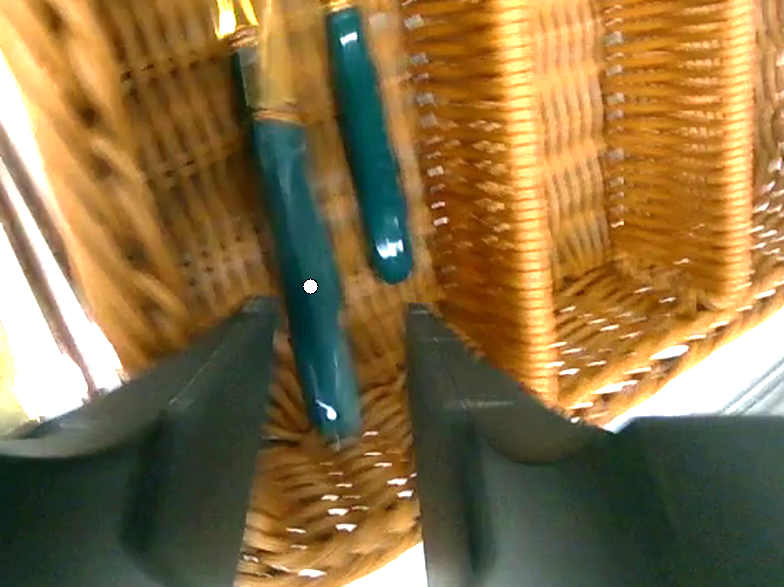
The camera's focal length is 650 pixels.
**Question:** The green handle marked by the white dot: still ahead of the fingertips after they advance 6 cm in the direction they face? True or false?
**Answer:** false

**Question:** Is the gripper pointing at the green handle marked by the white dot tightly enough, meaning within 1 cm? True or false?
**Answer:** false

